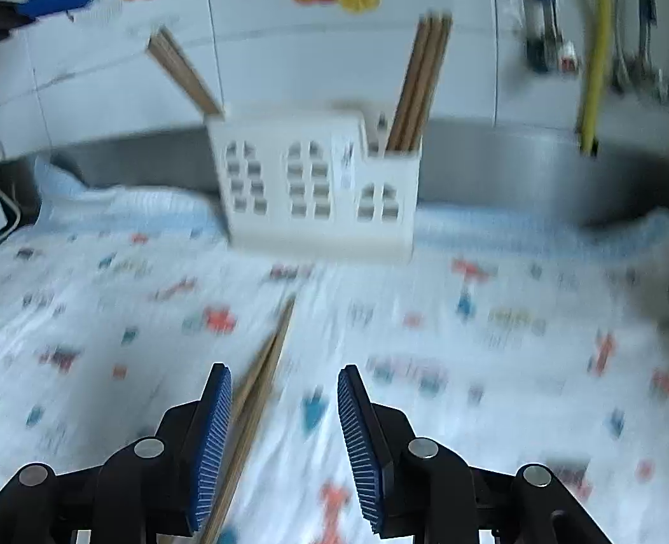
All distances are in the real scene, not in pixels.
- range the spot at x=580, y=376 to the spot at x=111, y=84: 623 millimetres
- farther target (the spot at x=144, y=483, the spot at x=442, y=7): the spot at x=442, y=7
- straight-line distance the spot at x=442, y=7 to the spot at x=334, y=253: 301 millimetres
- the spot at x=334, y=253 depth estimate: 376 millimetres
- farther from viewpoint the spot at x=580, y=376 vs the spot at x=93, y=18: the spot at x=93, y=18
